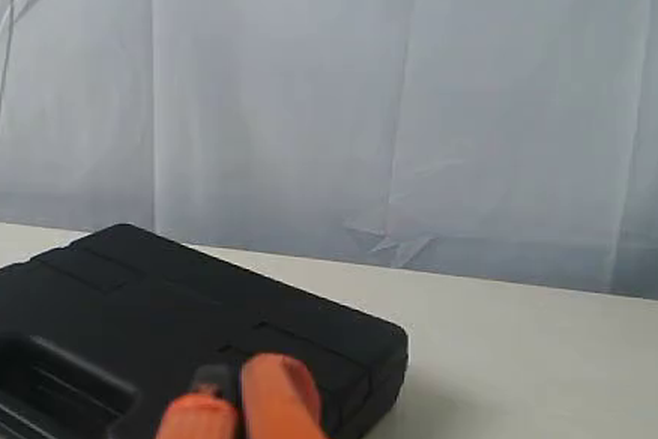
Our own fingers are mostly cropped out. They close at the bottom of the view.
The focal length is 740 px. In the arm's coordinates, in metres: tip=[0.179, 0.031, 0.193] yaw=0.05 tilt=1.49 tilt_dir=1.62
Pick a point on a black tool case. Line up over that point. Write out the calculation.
Black tool case: at (143, 343)
Going straight down, the gripper lands: below the picture
Error right in the picture ≈ -0.048 m
Error up in the picture ≈ 0.264 m
Picture right, in the arm's axes = (cos(yaw), sin(yaw)) = (cos(0.05), sin(0.05)) = (0.999, 0.050)
Picture up, in the arm's axes = (-sin(yaw), cos(yaw)) = (-0.050, 0.999)
Move = error right · picture right + error up · picture up = -0.048 · (0.999, 0.050) + 0.264 · (-0.050, 0.999) = (-0.061, 0.261) m
Goal = tip + move = (0.179, 0.031) + (-0.061, 0.261) = (0.118, 0.292) m
Length of the move = √((-0.061)² + 0.261²) = 0.268 m
Lined up before the move (within 0.02 m)? 0.268 ≥ 0.02, so no
